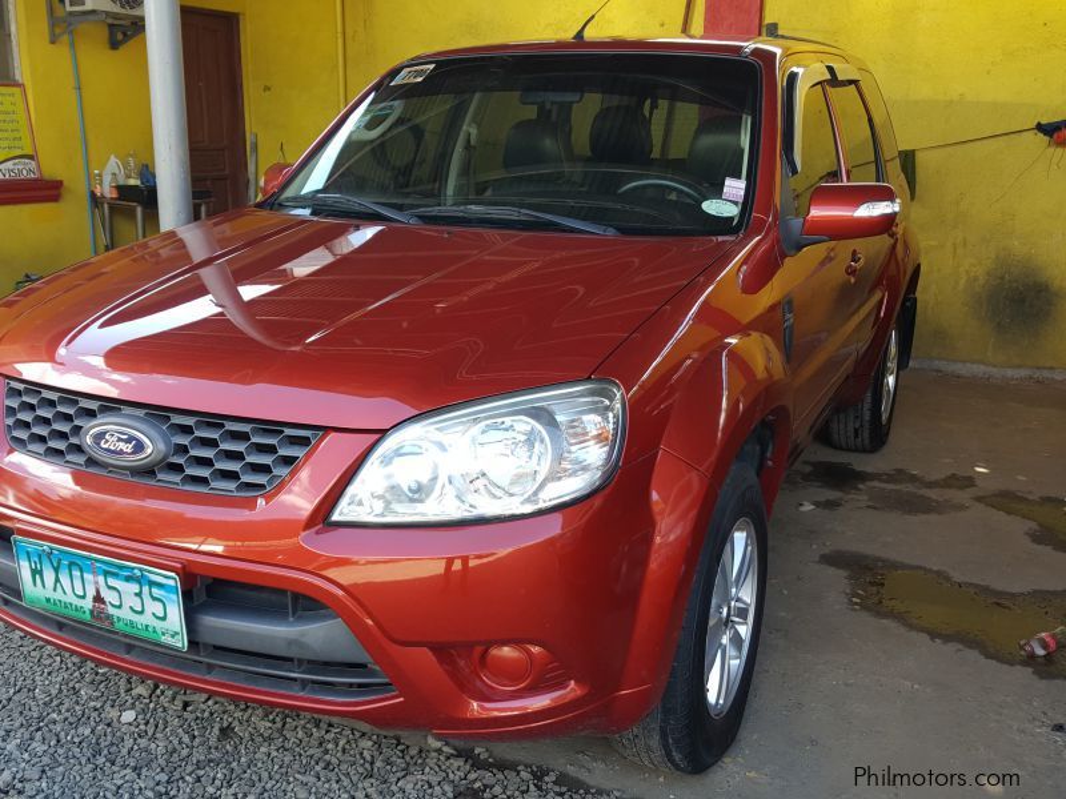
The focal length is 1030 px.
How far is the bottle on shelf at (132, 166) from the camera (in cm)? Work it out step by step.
Endpoints: (131, 151), (132, 184)
Real span ≈ 20.6 cm
Span in the image = √((132 − 131)² + (184 − 151)²) = 33 px
Distance from the camera = focal length × real span ÷ span in the image = 1030 × 20.6 ÷ 33 = 643.0 cm
